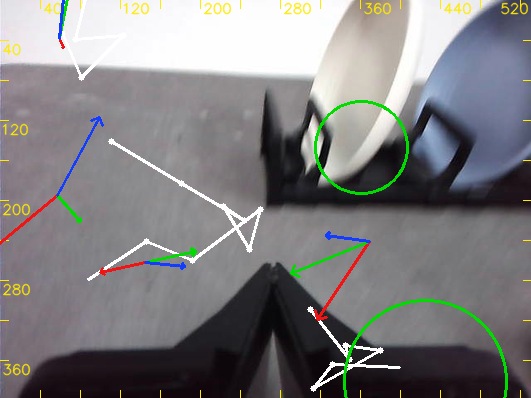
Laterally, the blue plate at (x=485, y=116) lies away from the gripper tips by 23.4 cm right.
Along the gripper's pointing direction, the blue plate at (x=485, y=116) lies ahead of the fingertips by 31.7 cm.
